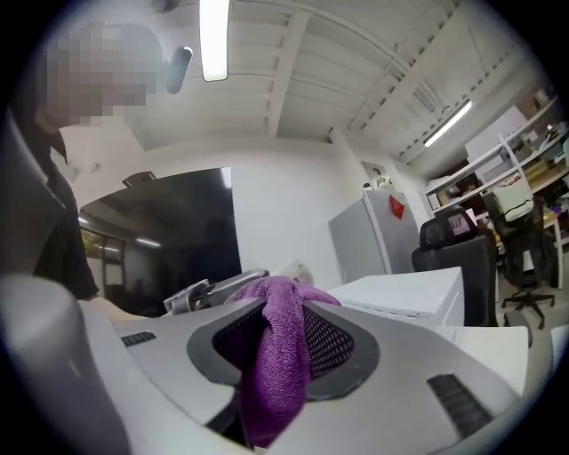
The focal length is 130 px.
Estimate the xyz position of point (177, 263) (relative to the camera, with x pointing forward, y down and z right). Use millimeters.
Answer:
(464, 146, -456)

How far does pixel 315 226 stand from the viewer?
127.9 cm

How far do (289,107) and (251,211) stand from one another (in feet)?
4.722

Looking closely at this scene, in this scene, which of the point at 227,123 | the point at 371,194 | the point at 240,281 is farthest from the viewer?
the point at 227,123

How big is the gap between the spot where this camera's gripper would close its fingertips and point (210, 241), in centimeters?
52.4

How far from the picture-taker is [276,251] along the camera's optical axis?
3.685 feet

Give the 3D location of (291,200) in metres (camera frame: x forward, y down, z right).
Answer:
(1.311, -0.281, 0.051)

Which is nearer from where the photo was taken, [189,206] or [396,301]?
[396,301]

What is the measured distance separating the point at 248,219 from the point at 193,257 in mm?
697

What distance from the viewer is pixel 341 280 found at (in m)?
1.167

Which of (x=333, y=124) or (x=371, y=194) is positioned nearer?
(x=371, y=194)

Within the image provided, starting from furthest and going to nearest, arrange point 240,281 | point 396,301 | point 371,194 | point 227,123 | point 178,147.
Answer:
point 227,123, point 178,147, point 371,194, point 396,301, point 240,281

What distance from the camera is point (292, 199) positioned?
1.316m

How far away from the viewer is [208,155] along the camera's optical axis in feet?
4.202

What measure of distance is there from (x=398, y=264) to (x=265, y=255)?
3.173 ft

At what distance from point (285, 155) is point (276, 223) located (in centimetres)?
89.9

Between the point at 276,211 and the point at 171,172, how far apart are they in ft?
4.068

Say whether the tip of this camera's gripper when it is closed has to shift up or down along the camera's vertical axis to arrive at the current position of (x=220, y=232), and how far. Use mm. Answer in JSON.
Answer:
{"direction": "up", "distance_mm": 37}

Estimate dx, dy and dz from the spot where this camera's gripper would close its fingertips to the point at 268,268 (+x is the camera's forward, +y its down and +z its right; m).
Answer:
(0.960, 0.276, -0.133)

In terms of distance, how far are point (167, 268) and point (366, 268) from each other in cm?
116.6

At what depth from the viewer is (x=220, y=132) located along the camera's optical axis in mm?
1423

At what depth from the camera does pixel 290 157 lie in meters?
1.498

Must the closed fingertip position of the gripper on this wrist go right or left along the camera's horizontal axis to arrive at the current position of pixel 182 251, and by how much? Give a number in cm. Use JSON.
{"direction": "left", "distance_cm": 43.0}

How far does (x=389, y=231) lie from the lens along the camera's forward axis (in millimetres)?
732

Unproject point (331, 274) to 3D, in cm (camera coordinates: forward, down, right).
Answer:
(116.4, 41.9, 41.5)

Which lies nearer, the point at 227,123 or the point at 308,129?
the point at 227,123

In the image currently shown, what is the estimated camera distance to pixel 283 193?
1316 millimetres
